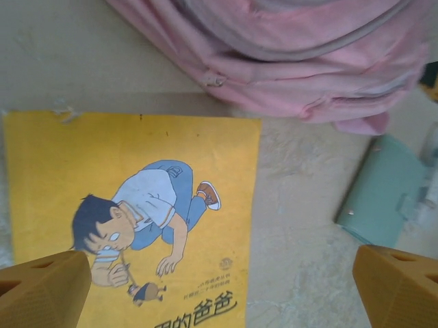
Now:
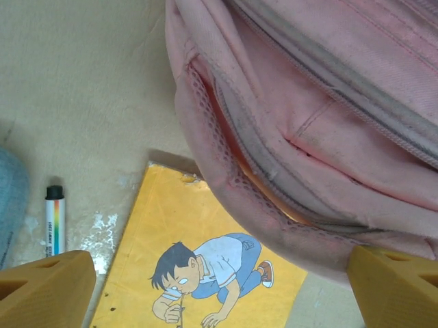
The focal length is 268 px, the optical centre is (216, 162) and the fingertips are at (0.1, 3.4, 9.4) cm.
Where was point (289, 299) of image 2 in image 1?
[245, 214]
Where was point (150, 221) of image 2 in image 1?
[39, 183]
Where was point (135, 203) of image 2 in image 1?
[9, 168]
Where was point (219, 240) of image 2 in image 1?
[138, 177]
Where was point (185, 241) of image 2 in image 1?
[96, 192]
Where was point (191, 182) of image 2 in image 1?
[69, 118]
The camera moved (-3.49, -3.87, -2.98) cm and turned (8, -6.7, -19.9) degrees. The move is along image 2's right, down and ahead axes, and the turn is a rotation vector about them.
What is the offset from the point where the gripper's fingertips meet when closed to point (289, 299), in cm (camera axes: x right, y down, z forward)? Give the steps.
Match in image 1: (245, 214)
Lens distortion: small
Corrected for the turn = (245, 214) rotated by (-8, 6.7, 19.9) degrees = (251, 268)
Parallax in x = 251 - 289 = -38 px
Pixels from centre = 251 - 216 = 35 px
Depth = (focal length × move right - pixels from centre × move ahead) / parallax = (268 × (-3.49) - 35 × (-2.98)) / (-38) = (-935.32 - (-104.3)) / (-38) = -831.02 / (-38) = 21.9 cm
Right of the camera ≈ 6.0 cm
Down from the camera ≈ 11.4 cm
From the fingertips = (right, down, depth) - fingertips = (6.0, 11.4, 21.9) - (0.1, 3.4, 9.4) = (5.9, 8.0, 12.5) cm
Would the fingertips close on that exact spot? no
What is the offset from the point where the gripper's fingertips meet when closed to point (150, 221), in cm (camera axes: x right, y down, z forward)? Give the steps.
Match in image 1: (39, 183)
Lens distortion: small
Corrected for the turn = (39, 183) rotated by (-8, 6.7, 19.9) degrees = (77, 165)
Parallax in x = 77 - 150 = -73 px
Pixels from centre = 77 - 216 = -139 px
Depth = (focal length × move right - pixels from centre × move ahead) / parallax = (268 × (-3.49) - (-139) × (-2.98)) / (-73) = (-935.32 - 414.22) / (-73) = -1349.54 / (-73) = 18.5 cm
Right of the camera = (x - centre x) × depth / focal length = (150 - 216) × 18.5 / 268 = -4.6 cm
Down from the camera = (y - centre y) × depth / focal length = (221 - 162) × 18.5 / 268 = 4.1 cm
From the fingertips = (right, down, depth) - fingertips = (-4.6, 4.1, 18.5) - (0.1, 3.4, 9.4) = (-4.7, 0.7, 9.1) cm
Would the fingertips close on that exact spot? no
